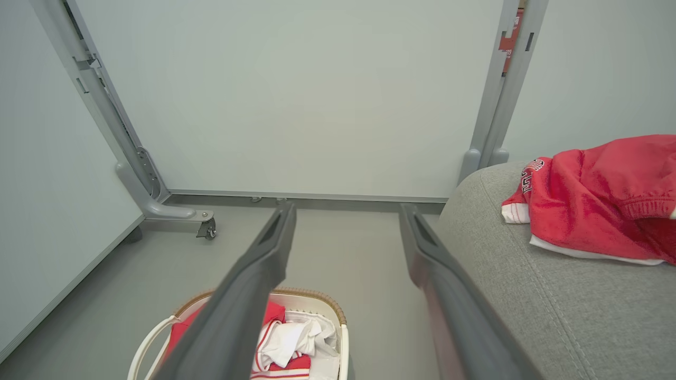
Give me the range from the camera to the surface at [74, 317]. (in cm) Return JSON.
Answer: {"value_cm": 58.6}
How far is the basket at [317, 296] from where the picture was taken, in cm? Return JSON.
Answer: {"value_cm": 43.9}
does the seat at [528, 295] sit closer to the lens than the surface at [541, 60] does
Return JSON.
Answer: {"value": true}
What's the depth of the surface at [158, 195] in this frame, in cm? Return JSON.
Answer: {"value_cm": 84.1}
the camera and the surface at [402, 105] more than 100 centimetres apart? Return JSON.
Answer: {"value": false}
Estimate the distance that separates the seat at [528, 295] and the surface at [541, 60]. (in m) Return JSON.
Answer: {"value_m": 0.534}
